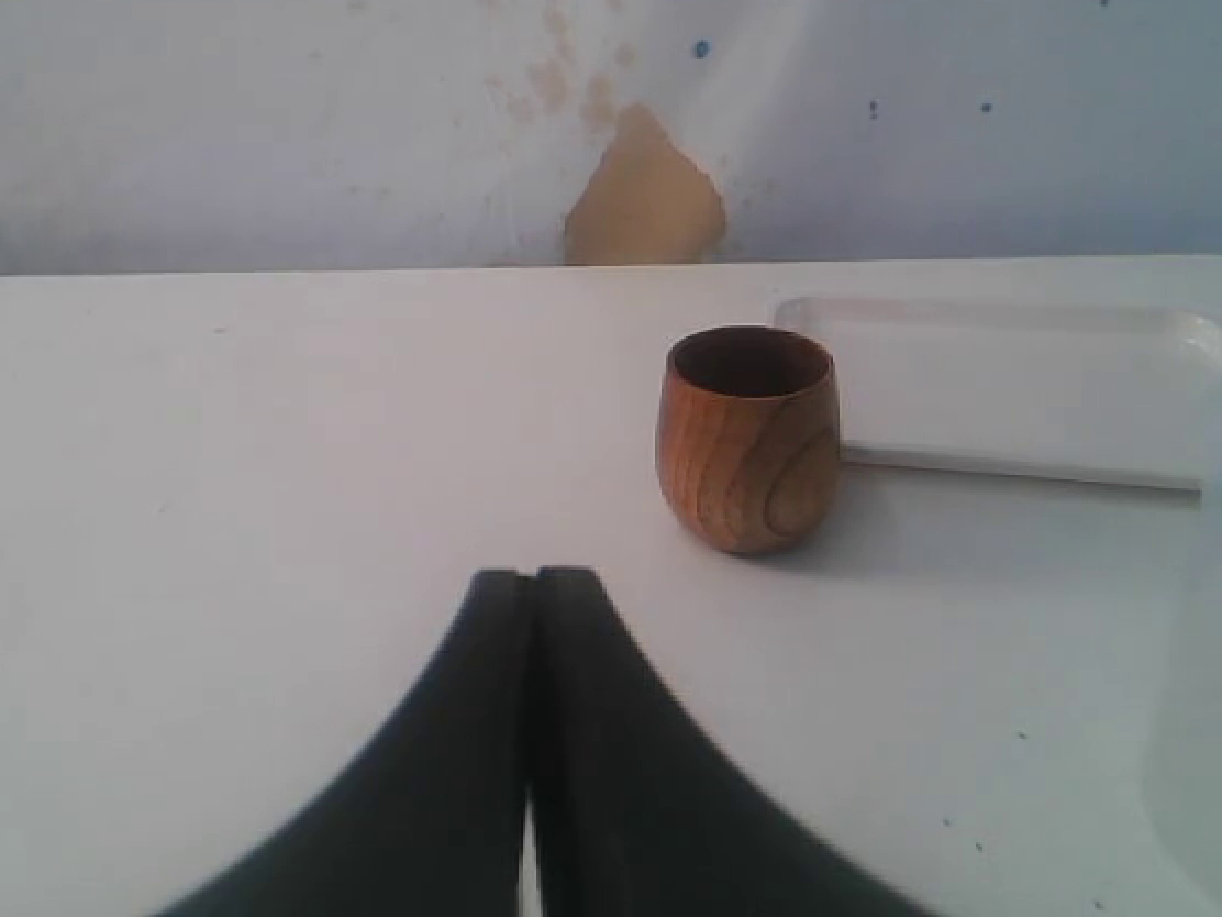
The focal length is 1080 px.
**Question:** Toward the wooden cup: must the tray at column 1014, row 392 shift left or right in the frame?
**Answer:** left

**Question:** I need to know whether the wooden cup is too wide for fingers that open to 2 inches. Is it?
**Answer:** yep

